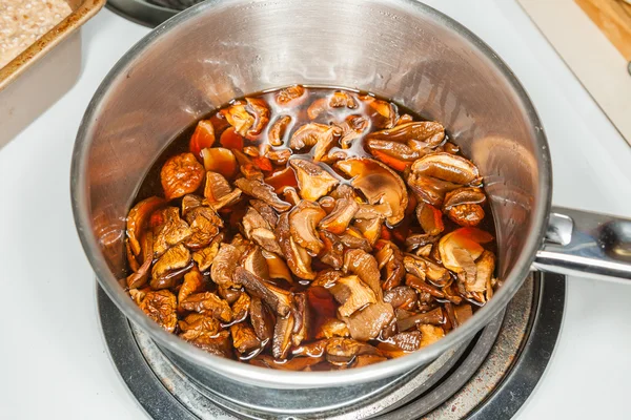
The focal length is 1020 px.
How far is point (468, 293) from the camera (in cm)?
40.0
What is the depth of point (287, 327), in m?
0.39
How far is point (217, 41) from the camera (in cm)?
44.1
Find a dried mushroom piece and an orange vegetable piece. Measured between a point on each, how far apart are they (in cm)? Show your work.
Dried mushroom piece: pixel (378, 185), depth: about 42.8 cm
Orange vegetable piece: pixel (202, 138), depth: about 44.6 cm
Gap in the image plane: about 7.9 cm
Depth gap = 44.6 - 42.8 = 1.8 cm
Straight-line distance = sqrt(gap in the image plane^2 + depth gap^2) = sqrt(7.9^2 + 1.8^2) = 8.1 cm
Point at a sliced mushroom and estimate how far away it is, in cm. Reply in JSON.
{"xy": [413, 133], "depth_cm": 44.5}
